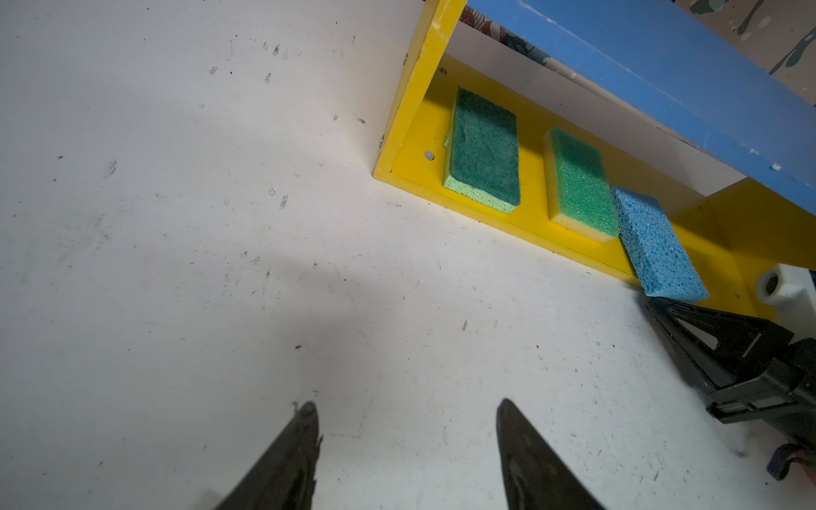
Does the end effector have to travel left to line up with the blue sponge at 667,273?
No.
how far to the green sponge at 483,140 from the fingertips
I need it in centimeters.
Around 23.5 centimeters.
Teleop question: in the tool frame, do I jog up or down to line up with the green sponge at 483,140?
Up.
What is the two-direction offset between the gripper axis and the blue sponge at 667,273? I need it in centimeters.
Right: 26.8 centimeters, down: 6.6 centimeters.
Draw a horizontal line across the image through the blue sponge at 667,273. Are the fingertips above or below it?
Below.
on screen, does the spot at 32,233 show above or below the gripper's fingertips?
Above.
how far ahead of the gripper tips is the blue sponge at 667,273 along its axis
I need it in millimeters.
Around 189 millimeters.
